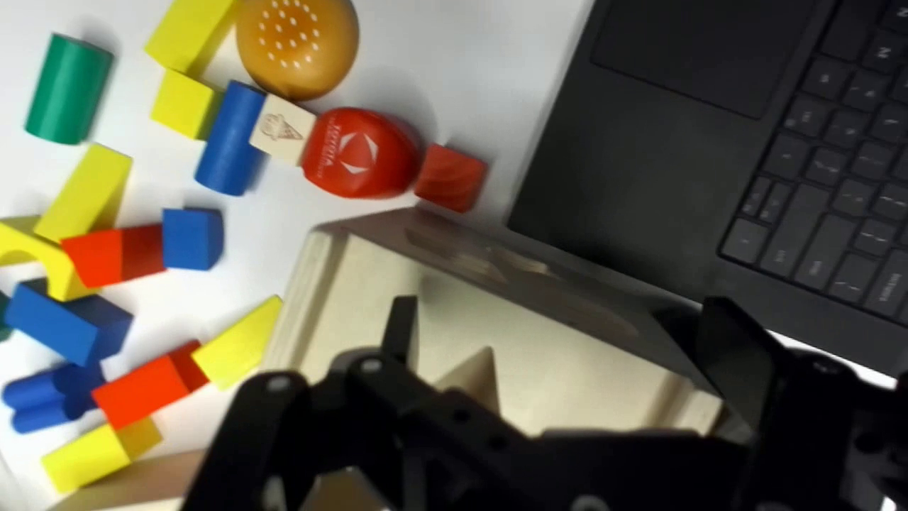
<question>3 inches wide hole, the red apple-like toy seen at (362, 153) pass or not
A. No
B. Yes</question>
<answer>B</answer>
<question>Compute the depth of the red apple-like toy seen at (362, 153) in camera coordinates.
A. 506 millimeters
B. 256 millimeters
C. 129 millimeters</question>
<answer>B</answer>
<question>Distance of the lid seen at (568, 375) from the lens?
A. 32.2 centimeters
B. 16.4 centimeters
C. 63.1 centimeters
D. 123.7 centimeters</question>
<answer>B</answer>
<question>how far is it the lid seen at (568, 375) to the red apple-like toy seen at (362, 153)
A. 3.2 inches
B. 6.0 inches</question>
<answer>B</answer>
